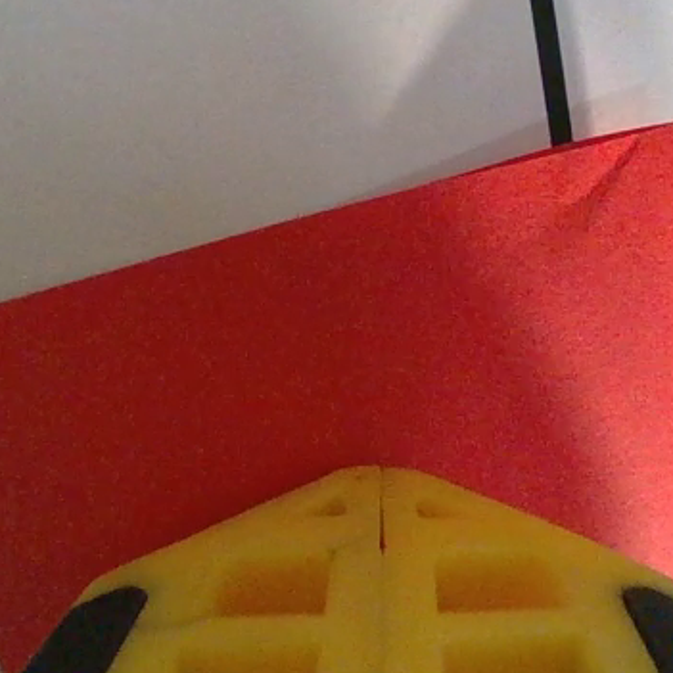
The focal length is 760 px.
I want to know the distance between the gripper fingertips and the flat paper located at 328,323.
The fingertips are 25mm from the flat paper located at 328,323.
